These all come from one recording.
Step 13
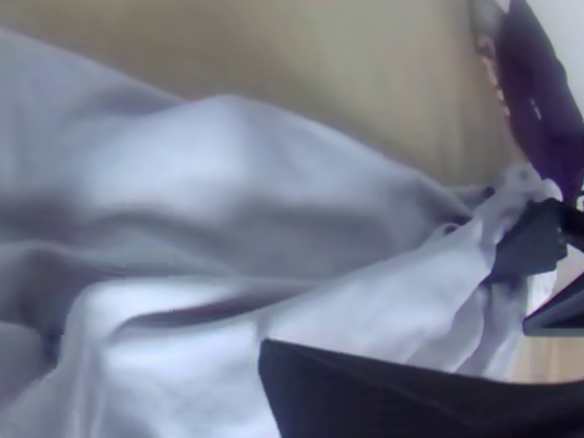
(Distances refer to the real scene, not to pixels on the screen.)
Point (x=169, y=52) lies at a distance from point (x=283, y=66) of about 53 millimeters.
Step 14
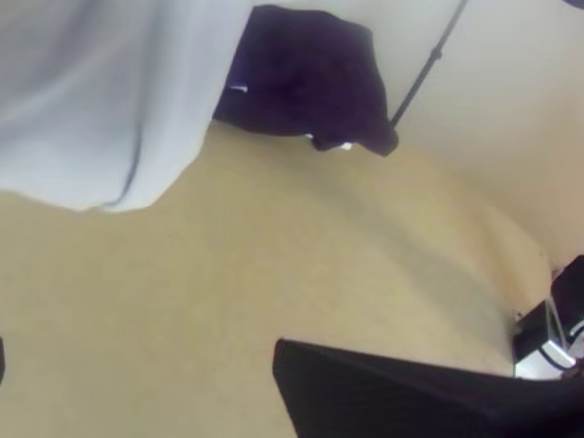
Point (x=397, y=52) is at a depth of 1185 millimeters.
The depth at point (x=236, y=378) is 315 millimeters.
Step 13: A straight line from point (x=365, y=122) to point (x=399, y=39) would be 89 millimeters long.
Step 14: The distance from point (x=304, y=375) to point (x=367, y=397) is 24 millimeters.
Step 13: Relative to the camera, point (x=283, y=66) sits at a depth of 174 millimeters.
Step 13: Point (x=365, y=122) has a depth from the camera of 211 millimeters.
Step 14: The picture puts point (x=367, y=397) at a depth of 78 millimeters.
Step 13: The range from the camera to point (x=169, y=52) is 134 millimeters.
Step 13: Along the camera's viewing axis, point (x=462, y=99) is 333 millimeters out.
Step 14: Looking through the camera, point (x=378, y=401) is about 75 millimeters away.
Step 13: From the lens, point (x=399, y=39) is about 264 millimeters away.
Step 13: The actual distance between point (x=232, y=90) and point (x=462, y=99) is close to 243 millimeters.
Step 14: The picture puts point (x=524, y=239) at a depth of 685 millimeters.
